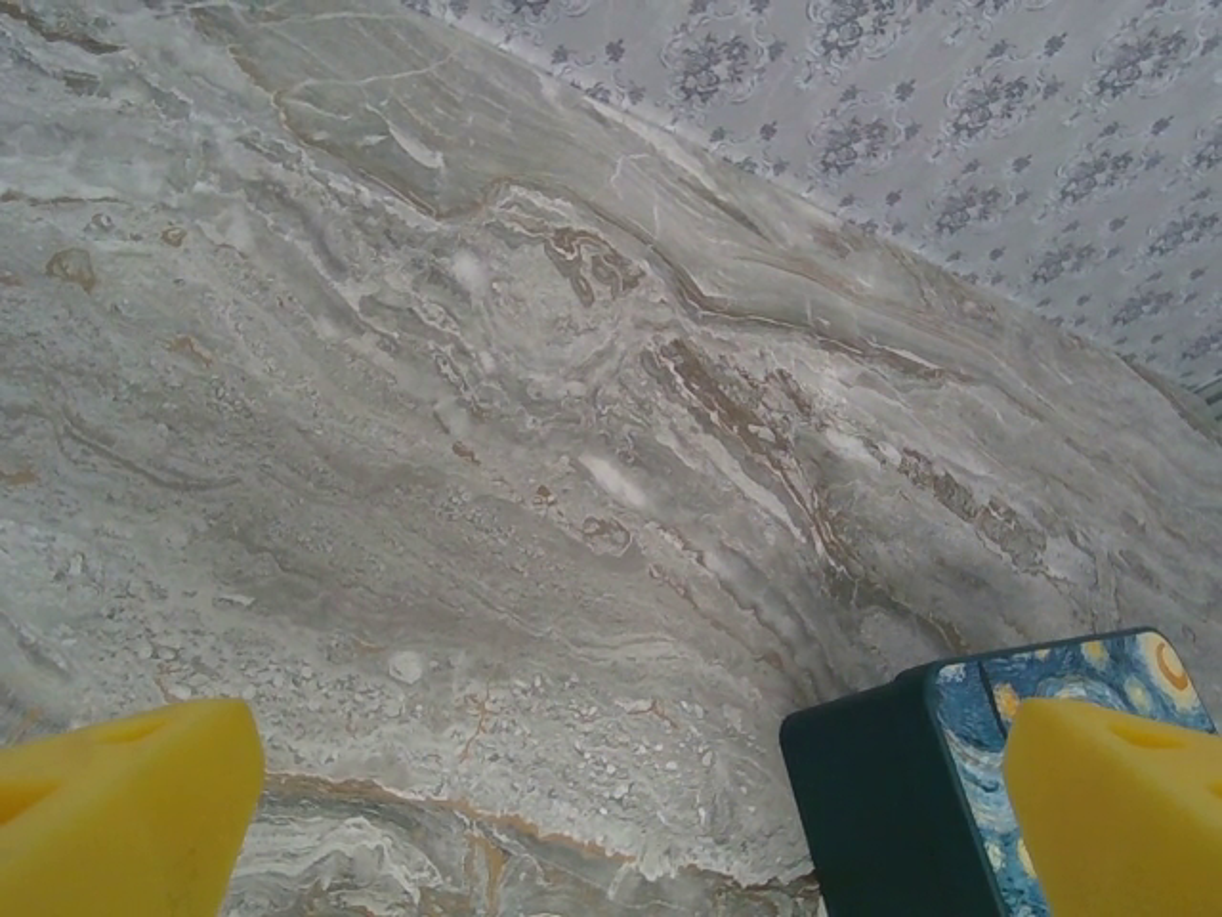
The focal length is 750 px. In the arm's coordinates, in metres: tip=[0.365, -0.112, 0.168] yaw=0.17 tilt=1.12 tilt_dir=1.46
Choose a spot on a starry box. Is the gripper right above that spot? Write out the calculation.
Starry box: pixel (892, 765)
Where the gripper would land: (352, 861)
Offset right in the picture: about 0.155 m
Offset up in the picture: about 0.032 m
Picture right, in the arm's axes = (cos(yaw), sin(yaw)) = (cos(0.17), sin(0.17)) = (0.986, 0.169)
Picture up, in the arm's axes = (-sin(yaw), cos(yaw)) = (-0.169, 0.986)
Move = offset right * picture right + offset up * picture up = 0.155 * (0.986, 0.169) + 0.032 * (-0.169, 0.986) = (0.147, 0.058) m
Goal = tip + move = (0.365, -0.112) + (0.147, 0.058) = (0.512, -0.054) m
Distance to move = sqrt(0.147^2 + 0.058^2) = 0.158 m
Lined up (within 0.02 m)? 0.158 >= 0.02, so no
